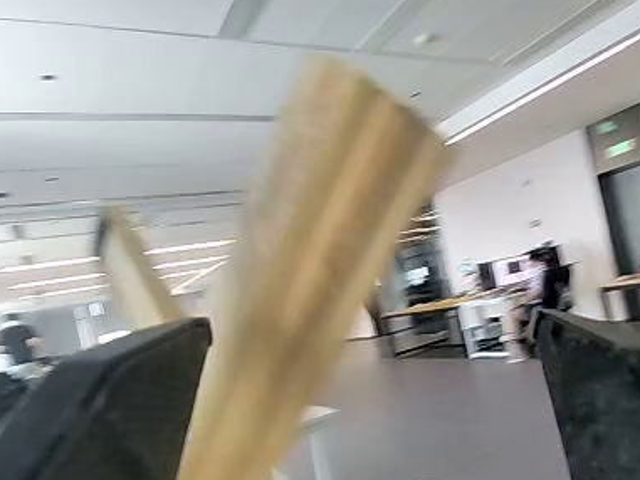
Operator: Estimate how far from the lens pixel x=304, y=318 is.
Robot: 0.12 metres
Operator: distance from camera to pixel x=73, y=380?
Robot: 0.07 metres
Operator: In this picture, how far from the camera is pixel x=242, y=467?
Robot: 0.13 metres
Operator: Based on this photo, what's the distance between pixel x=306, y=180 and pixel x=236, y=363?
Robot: 0.05 metres
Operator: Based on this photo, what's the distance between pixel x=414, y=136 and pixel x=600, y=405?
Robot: 0.07 metres
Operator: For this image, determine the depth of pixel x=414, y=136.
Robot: 0.11 metres
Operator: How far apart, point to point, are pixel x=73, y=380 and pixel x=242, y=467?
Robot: 0.07 metres
